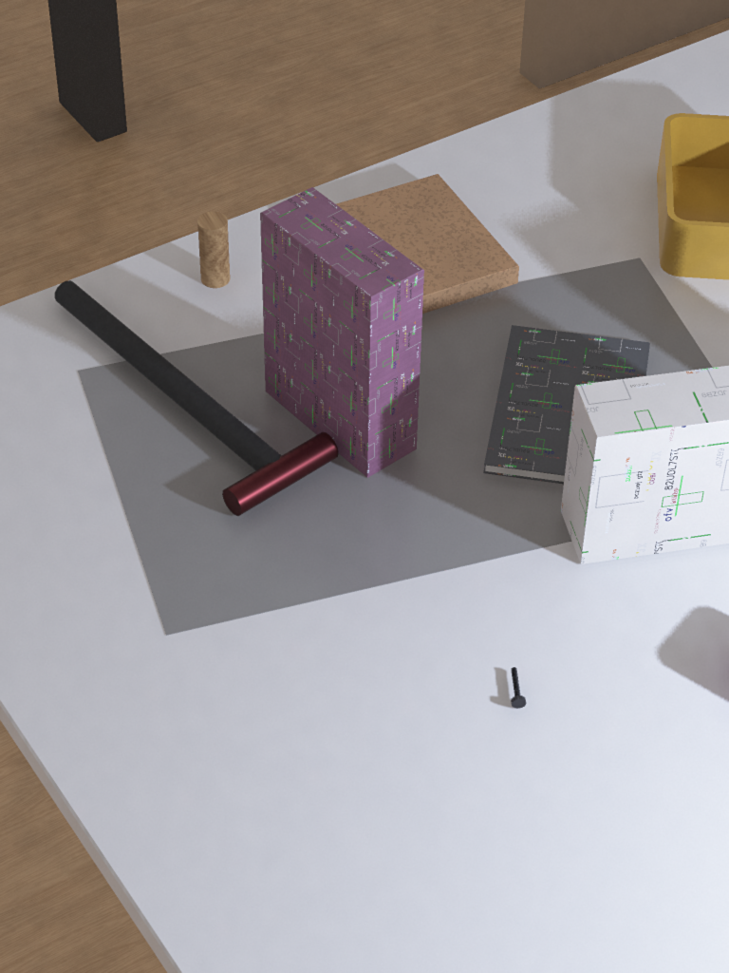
Looking at this photo, would you say the bolt at pixel (517, 698) is nearer to the camera than the cylinder at pixel (214, 249)? Write 1 for yes and 0 for no.
1
I'm wondering how far the cylinder at pixel (214, 249) is from the book at pixel (549, 395). (Unit: meters)
0.36 m
What depth would a depth sensor at the camera report for the surface at (622, 410)? (Unit: meters)
1.65 m
Could you estimate how far the hammer at pixel (204, 409) is from the camera? (Unit: meters)
1.83 m
